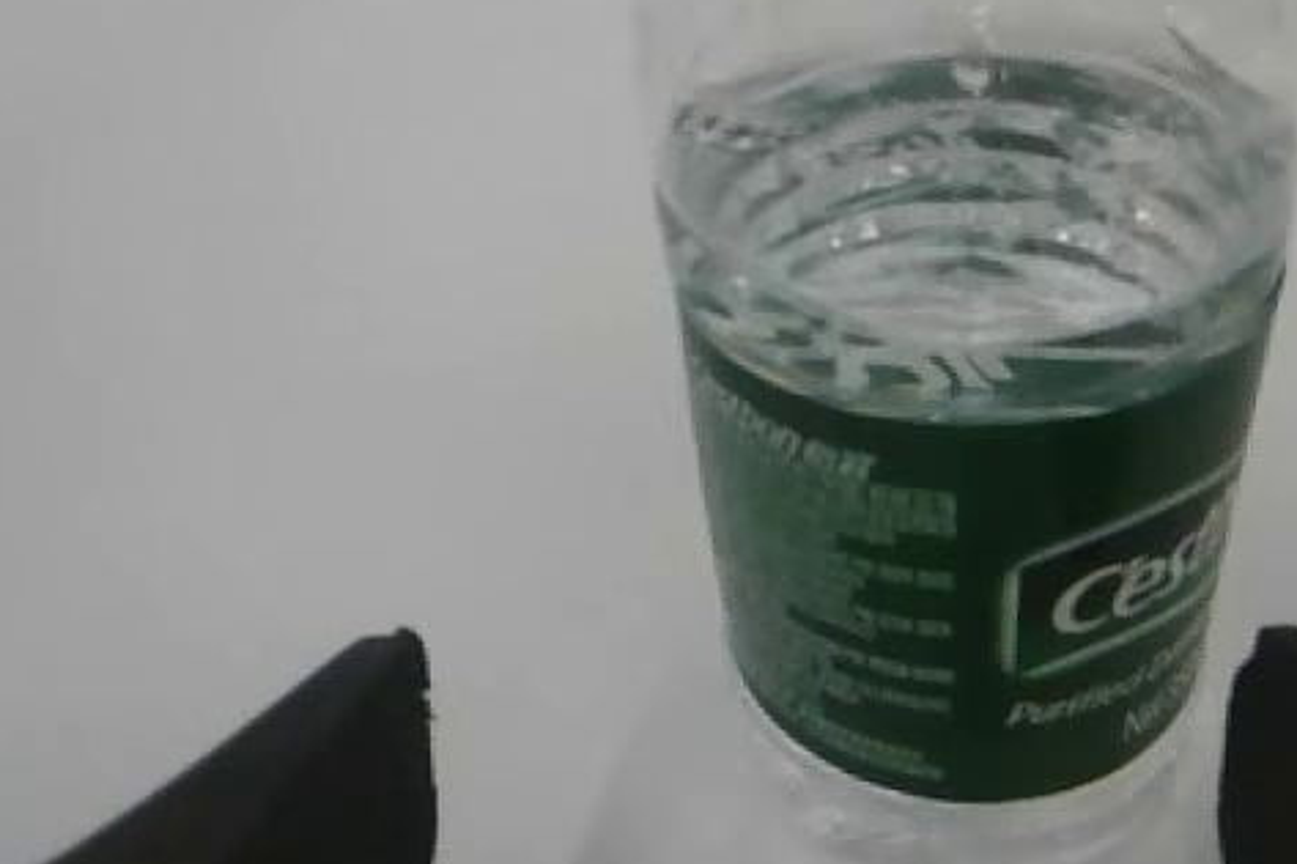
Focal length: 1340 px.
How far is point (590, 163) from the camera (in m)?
0.315
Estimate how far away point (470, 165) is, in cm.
31.8
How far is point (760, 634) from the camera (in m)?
0.153
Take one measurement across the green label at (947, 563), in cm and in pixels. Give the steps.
True span ~ 5.5 cm
Edges: (717, 561), (1219, 566)
Span in pixels = sqrt((1219 - 717)**2 + (566 - 561)**2) = 502 px
